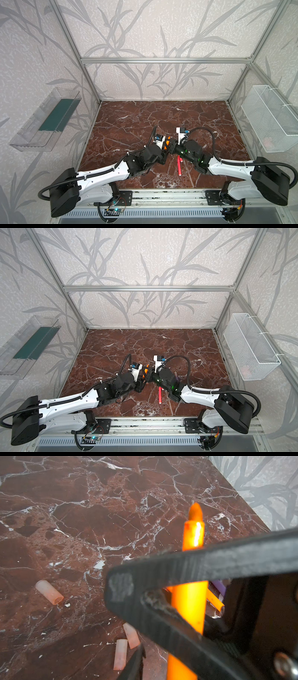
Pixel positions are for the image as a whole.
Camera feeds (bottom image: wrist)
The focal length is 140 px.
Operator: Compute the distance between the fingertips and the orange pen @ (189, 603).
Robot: approx. 2.0 in
